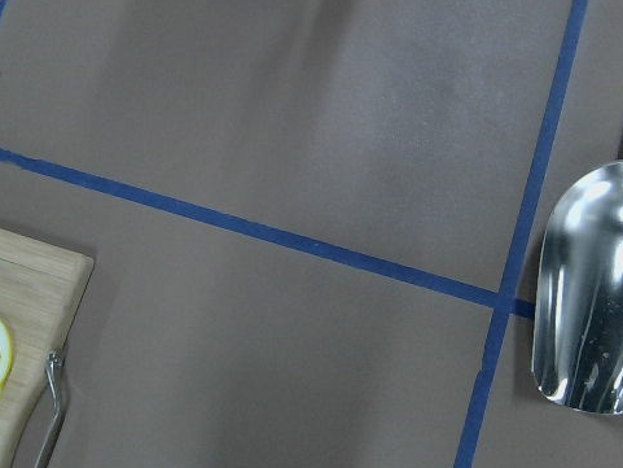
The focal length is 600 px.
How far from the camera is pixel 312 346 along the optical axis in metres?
0.377

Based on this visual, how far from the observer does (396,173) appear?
1.298 feet

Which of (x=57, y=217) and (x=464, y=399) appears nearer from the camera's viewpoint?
(x=464, y=399)

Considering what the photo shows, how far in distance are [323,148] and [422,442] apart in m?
0.197

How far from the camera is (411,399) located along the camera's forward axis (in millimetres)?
367

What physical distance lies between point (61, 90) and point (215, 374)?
0.228 meters

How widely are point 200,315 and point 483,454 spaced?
194 mm

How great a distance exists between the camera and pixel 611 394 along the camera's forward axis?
0.340 meters

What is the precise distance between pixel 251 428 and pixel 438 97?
247mm

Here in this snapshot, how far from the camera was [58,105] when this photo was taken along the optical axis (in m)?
0.423

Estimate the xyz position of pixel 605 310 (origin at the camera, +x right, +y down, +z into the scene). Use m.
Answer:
(0.167, 0.044, 0.341)

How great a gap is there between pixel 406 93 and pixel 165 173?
0.565 feet

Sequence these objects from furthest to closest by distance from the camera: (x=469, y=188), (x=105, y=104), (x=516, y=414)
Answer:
(x=105, y=104)
(x=469, y=188)
(x=516, y=414)

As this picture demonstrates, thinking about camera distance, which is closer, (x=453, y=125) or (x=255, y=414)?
(x=255, y=414)

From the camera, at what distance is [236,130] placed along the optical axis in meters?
0.410

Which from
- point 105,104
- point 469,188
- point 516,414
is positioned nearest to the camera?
point 516,414

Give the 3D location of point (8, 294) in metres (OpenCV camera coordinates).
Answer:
(-0.192, 0.039, 0.380)

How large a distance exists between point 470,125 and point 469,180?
0.127 feet

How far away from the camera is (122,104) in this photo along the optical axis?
16.51 inches

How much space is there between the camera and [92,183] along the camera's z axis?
1.342 feet

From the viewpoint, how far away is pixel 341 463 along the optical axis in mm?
363

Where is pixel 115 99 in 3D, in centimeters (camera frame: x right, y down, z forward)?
(-13.7, -9.5, 42.1)

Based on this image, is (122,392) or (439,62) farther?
(439,62)
